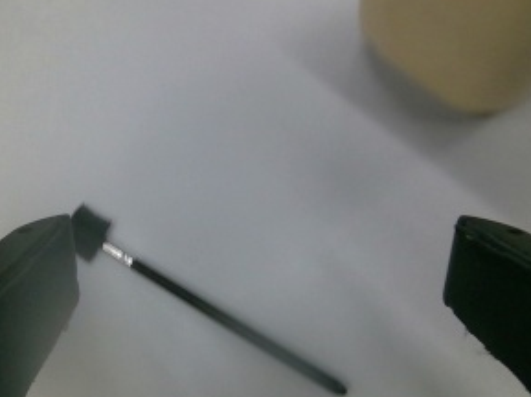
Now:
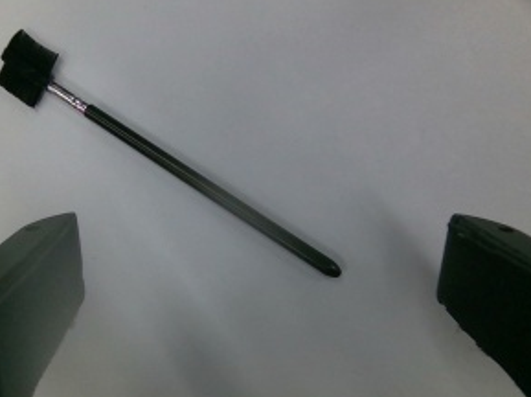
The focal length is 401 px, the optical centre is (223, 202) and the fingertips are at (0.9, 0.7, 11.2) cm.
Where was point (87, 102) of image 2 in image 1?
[133, 255]
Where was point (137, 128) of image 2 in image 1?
[174, 276]
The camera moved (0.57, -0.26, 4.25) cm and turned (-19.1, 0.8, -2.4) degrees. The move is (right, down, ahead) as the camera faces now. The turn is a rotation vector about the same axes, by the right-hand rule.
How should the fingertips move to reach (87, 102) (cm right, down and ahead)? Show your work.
Match in image 1: (133, 255)
Lens distortion: small
Corrected for the turn = (133, 255) rotated by (19.1, -0.8, 2.4) degrees = (126, 116)
Shift in x = 126 - 87 = 39 px
Pixels from centre = 126 - 223 = -97 px
Depth = (focal length * move right - pixels from centre * move ahead) / shift = (401 * 0.57 - (-97) * 4.25) / 39 = (228.57 - (-412.25)) / 39 = 640.82 / 39 = 16.4 cm
Right of the camera = (x - centre x) * depth / focal length = (87 - 223) * 16.4 / 401 = -5.6 cm
Down from the camera = (y - centre y) * depth / focal length = (102 - 202) * 16.4 / 401 = -4.1 cm
Offset = (right, down, depth) - fingertips = (-5.6, -4.1, 16.4) - (0.9, 0.7, 11.2) = (-6.5, -4.8, 5.2) cm
Would the fingertips close on that exact spot? no
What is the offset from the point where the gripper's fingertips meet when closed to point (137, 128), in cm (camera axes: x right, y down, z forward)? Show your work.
Match in image 1: (174, 276)
Lens distortion: small
Corrected for the turn = (174, 276) rotated by (19.1, -0.8, 2.4) degrees = (168, 139)
Shift in x = 168 - 137 = 31 px
Pixels from centre = 168 - 223 = -55 px
Depth = (focal length * move right - pixels from centre * move ahead) / shift = (401 * 0.57 - (-55) * 4.25) / 31 = (228.57 - (-233.75)) / 31 = 462.32 / 31 = 14.9 cm
Right of the camera = (x - centre x) * depth / focal length = (137 - 223) * 14.9 / 401 = -3.2 cm
Down from the camera = (y - centre y) * depth / focal length = (128 - 202) * 14.9 / 401 = -2.7 cm
Offset = (right, down, depth) - fingertips = (-3.2, -2.7, 14.9) - (0.9, 0.7, 11.2) = (-4.1, -3.4, 3.7) cm
Would the fingertips close on that exact spot? no
